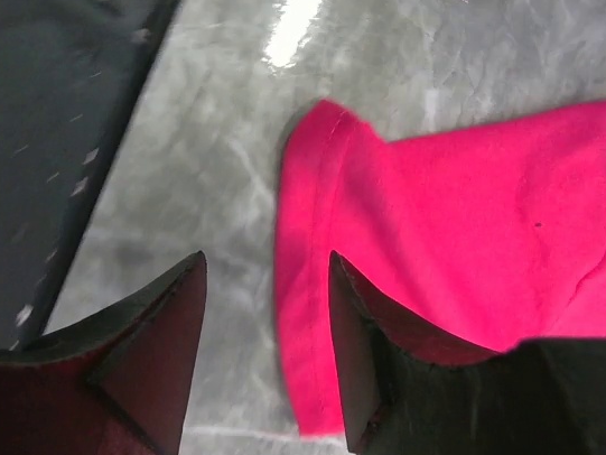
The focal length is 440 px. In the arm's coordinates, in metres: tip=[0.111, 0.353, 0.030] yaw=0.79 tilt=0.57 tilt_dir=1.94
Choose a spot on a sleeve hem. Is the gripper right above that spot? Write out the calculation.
Sleeve hem: at (306, 280)
Where the gripper would land: (254, 240)
Offset right in the image ≈ 0.018 m
Offset up in the image ≈ -0.016 m
Image right, in the arm's axes = (cos(yaw), sin(yaw)) = (cos(0.79), sin(0.79)) = (0.704, 0.710)
Image up, in the arm's axes = (-sin(yaw), cos(yaw)) = (-0.710, 0.704)
Move = offset right * image right + offset up * image up = 0.018 * (0.704, 0.710) + (-0.016) * (-0.710, 0.704) = (0.024, 0.002) m
Target = tip + move = (0.111, 0.353) + (0.024, 0.002) = (0.135, 0.355) m
Length of the move = sqrt(0.024^2 + 0.002^2) = 0.024 m
Lined up (within 0.02 m)? 0.024 >= 0.02, so no
